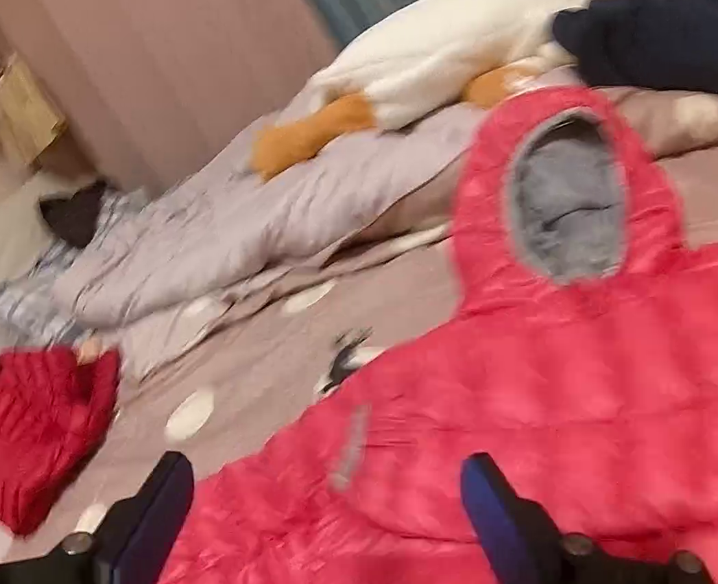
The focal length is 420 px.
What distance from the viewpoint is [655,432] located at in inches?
4.39

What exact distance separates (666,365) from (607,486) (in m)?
0.056

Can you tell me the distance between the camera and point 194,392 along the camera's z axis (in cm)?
29.6

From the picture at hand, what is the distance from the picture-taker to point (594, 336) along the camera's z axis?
0.505ft

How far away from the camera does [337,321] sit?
0.912ft

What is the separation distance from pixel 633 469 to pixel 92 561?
0.150 m

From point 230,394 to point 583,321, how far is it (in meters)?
0.224

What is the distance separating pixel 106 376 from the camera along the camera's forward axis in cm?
38.0

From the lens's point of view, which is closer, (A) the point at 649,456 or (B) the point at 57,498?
(A) the point at 649,456

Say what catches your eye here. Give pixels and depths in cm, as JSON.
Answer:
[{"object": "pink puffer jacket", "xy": [568, 449], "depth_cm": 12.3}, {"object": "bed", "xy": [259, 367], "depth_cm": 28.1}]

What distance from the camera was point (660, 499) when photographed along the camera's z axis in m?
0.093

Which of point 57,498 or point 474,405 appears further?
point 57,498

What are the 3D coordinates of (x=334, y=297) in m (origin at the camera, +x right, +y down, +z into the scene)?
(-0.017, 0.004, 0.299)

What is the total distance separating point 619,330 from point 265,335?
0.236 meters

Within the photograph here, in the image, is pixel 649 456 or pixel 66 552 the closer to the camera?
pixel 66 552

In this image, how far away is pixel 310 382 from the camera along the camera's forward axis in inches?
9.71

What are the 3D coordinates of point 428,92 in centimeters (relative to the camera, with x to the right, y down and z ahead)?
(7.3, -20.7, 39.8)

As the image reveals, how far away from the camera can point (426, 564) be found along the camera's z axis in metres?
0.118
